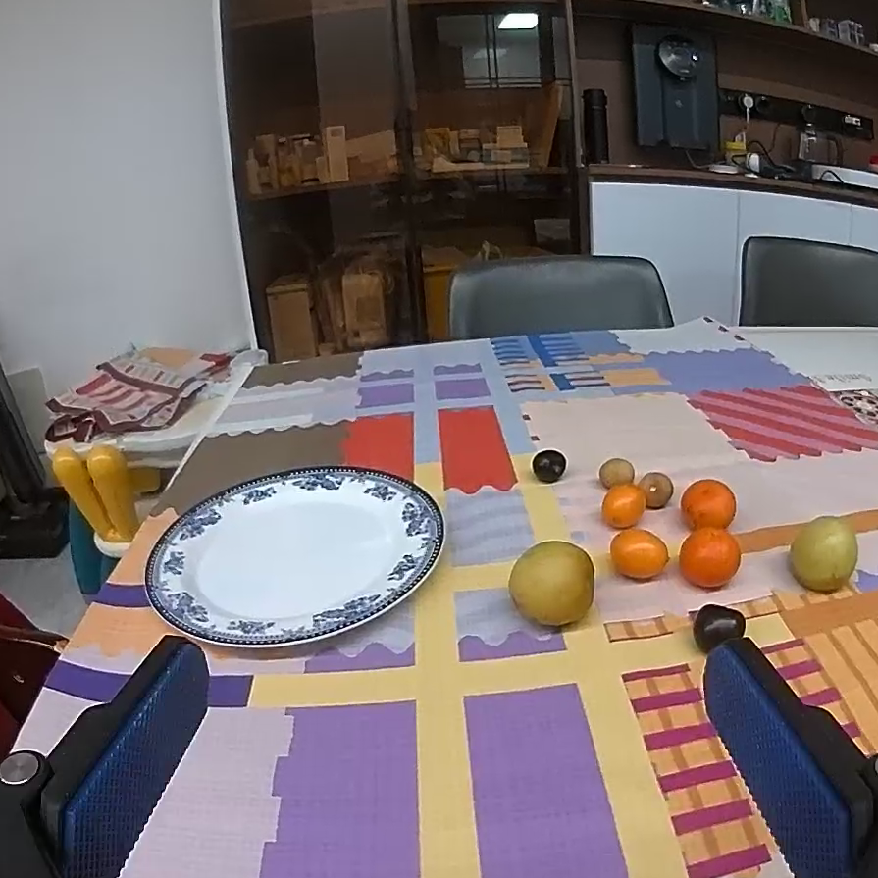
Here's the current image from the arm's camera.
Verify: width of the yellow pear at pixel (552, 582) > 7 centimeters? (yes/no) no
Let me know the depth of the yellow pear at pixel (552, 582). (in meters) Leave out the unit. 0.325
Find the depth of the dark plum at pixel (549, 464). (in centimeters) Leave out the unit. 48.4
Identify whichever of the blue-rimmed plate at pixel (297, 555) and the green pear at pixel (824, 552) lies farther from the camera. blue-rimmed plate
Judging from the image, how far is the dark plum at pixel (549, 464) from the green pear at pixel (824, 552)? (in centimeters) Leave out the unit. 22.8
